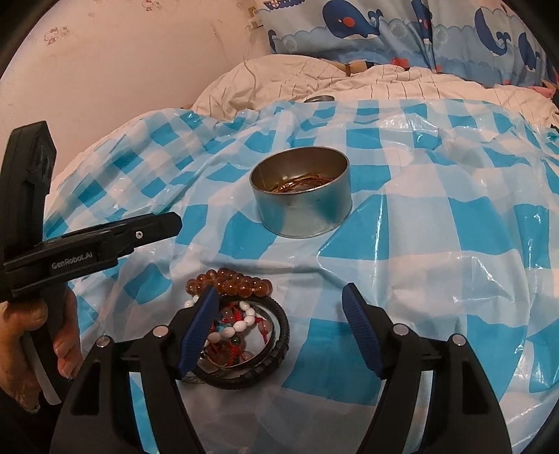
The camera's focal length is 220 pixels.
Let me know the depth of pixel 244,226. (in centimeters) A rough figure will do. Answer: 22 cm
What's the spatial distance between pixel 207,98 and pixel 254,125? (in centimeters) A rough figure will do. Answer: 35 cm
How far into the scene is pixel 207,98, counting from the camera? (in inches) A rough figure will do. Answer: 25 in
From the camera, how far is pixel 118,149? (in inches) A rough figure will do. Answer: 13 in
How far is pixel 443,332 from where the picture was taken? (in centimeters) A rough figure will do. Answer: 9 cm
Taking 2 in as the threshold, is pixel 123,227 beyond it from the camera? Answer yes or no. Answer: Yes
